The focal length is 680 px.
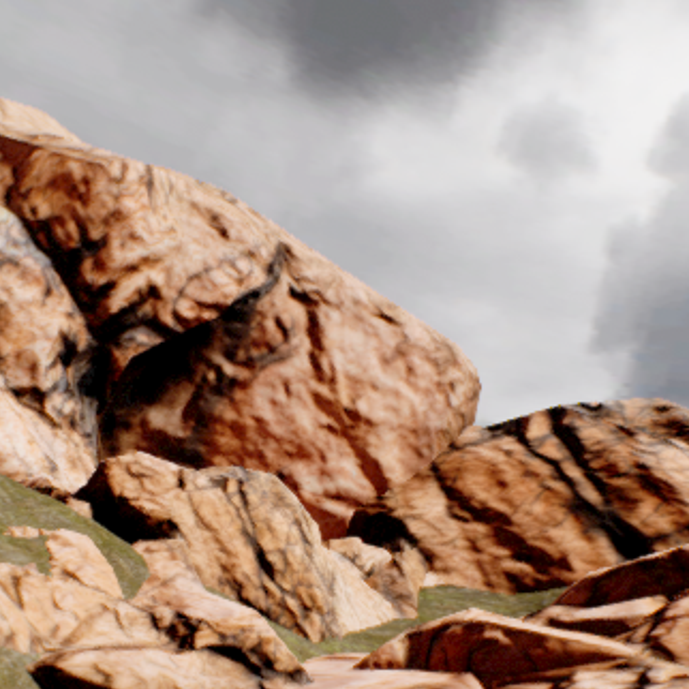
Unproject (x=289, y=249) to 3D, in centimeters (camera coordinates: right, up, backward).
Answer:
(-310, 482, -3854)

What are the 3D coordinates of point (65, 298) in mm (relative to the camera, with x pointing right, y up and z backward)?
(-12009, 1837, -29260)

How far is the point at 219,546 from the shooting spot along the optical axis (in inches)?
790

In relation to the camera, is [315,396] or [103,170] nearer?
[103,170]

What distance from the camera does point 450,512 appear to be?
34.3 metres

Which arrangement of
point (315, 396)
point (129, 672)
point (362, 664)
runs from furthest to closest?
point (315, 396) > point (362, 664) > point (129, 672)

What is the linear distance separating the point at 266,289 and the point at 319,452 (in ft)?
28.8

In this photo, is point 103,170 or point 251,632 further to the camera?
point 103,170

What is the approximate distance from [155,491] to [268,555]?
4.17 meters

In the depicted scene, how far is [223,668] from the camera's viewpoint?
12.7 m

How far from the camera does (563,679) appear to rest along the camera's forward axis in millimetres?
12056

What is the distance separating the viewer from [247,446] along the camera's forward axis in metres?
33.7

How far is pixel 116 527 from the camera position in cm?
2015

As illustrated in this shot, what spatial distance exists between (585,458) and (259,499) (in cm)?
2082

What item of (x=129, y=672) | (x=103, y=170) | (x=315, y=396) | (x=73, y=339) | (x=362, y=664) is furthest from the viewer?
(x=315, y=396)

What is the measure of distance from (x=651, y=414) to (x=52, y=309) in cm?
3491

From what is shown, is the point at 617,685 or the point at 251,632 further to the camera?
the point at 251,632

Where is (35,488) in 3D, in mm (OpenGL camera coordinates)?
(-9794, -4549, -20420)

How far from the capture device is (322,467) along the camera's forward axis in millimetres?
34877

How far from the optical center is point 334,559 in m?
25.5

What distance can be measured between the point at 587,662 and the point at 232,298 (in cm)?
2497

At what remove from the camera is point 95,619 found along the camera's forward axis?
42.3 ft

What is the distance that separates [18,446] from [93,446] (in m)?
4.92
